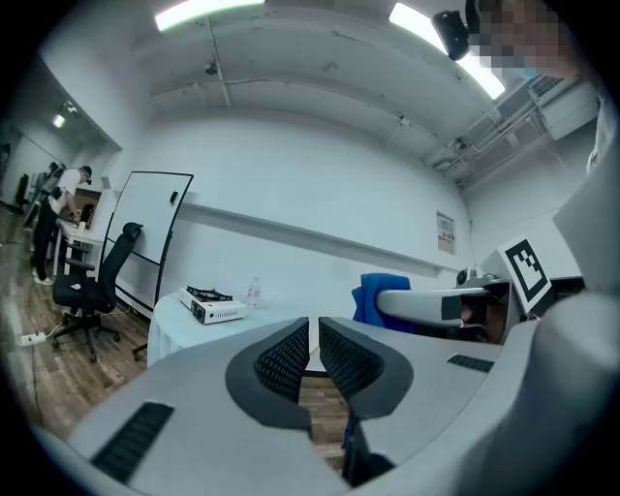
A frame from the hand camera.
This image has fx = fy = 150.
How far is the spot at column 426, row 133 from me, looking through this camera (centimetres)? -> Roughly 126.2 cm.
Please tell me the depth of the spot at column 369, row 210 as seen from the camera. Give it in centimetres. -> Roughly 143.6 cm.
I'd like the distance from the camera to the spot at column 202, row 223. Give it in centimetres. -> Roughly 134.6 cm.
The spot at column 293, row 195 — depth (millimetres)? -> Roughly 1355 mm.
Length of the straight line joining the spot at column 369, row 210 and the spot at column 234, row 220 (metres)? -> Roughly 1.394 m.
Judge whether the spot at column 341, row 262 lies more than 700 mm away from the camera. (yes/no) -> Yes.
